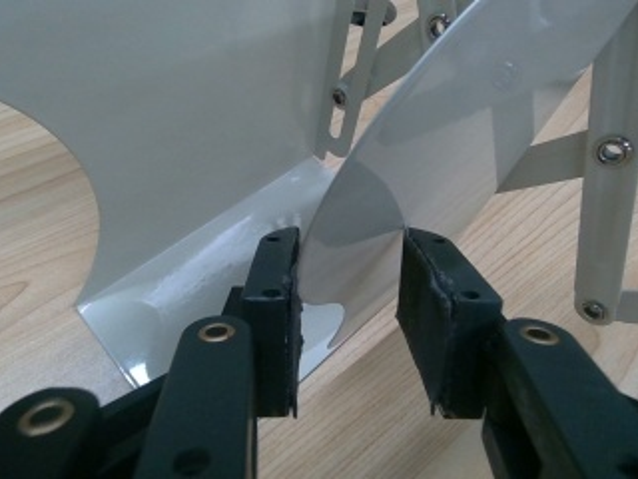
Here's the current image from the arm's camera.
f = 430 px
(1) What distance is the spot at pixel <208, 234> from the camera at?
1: 0.407 m 2: 0.103 m 3: 0.205 m
Solution: 3: 0.205 m
(2) Please tell me whether the spot at pixel <367, 386> or the spot at pixel <286, 312> is farther from the camera.
1: the spot at pixel <286, 312> 2: the spot at pixel <367, 386>
Solution: 2: the spot at pixel <367, 386>
(3) The spot at pixel <100, 170> is how far from the camera?
1: 0.068 m 2: 0.142 m
Solution: 2: 0.142 m
